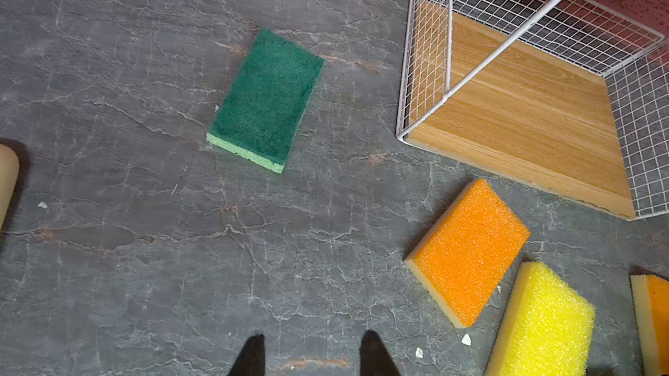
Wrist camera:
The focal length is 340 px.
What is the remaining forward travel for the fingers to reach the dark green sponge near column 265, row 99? 0.230 m
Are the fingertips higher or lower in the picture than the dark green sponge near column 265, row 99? lower
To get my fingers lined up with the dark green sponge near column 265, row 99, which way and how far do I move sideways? left by 0.038 m
